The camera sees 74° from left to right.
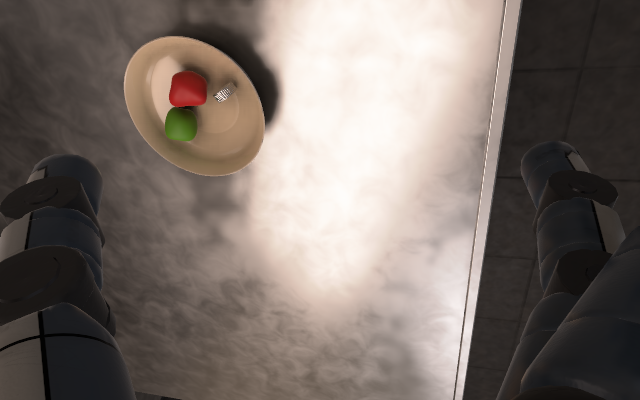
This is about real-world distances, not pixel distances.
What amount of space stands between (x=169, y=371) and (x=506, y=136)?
1.32 metres

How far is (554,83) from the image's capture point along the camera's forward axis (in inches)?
53.02

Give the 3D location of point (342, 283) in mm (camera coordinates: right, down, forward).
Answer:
(45, 165, 843)

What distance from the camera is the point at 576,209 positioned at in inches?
4.00

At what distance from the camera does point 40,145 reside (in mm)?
806

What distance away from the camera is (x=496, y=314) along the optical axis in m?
2.00

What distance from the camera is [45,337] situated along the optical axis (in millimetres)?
74

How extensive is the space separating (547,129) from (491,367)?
1.38 meters

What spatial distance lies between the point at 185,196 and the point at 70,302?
2.441 ft

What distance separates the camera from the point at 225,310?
98.6cm

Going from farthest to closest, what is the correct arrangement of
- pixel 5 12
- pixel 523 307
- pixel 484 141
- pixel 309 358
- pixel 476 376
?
pixel 476 376 → pixel 523 307 → pixel 309 358 → pixel 5 12 → pixel 484 141

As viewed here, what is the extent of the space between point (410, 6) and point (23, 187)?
508 mm

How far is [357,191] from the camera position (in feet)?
2.31

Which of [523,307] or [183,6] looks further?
[523,307]

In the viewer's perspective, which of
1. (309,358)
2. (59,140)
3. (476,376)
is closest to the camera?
(59,140)

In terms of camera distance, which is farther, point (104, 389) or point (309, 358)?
point (309, 358)

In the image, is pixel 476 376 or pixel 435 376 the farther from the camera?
pixel 476 376

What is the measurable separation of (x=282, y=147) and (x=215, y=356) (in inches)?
27.21

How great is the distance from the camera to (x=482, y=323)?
2.06m

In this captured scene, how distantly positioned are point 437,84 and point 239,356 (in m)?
0.84

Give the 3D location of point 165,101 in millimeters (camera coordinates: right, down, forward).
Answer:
(-244, -155, 671)

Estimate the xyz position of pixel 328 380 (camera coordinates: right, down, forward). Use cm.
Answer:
(2.1, 45.1, 106.4)

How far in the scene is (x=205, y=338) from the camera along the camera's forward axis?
42.40 inches
